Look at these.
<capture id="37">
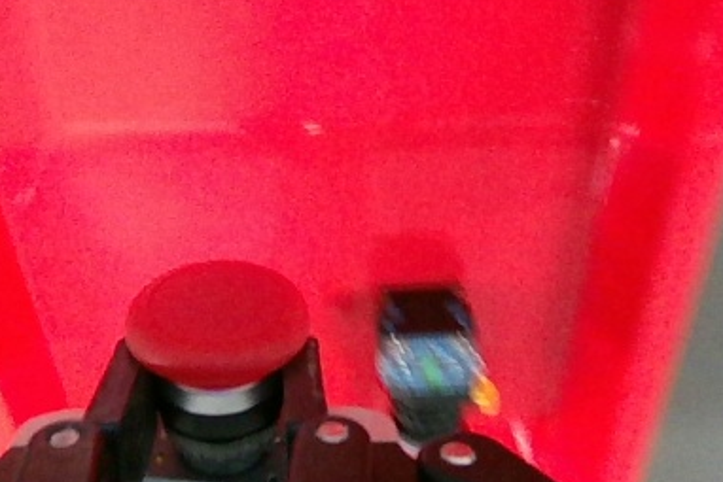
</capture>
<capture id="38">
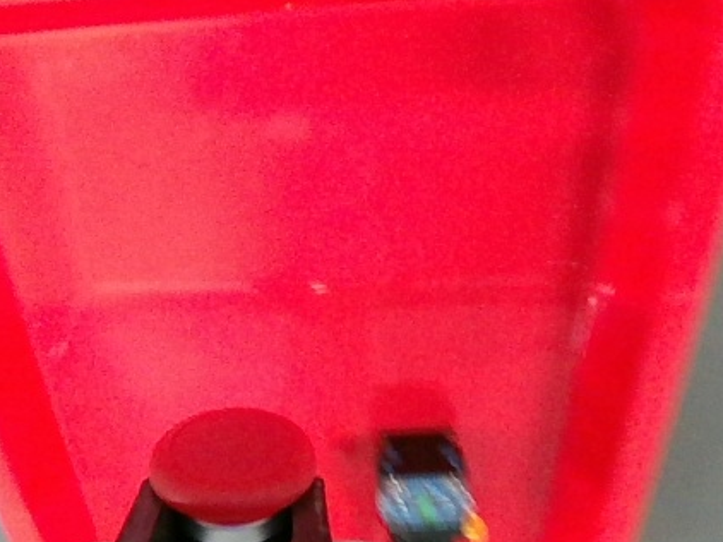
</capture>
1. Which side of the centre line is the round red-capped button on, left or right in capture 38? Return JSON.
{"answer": "left"}
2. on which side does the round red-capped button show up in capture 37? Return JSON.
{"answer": "left"}
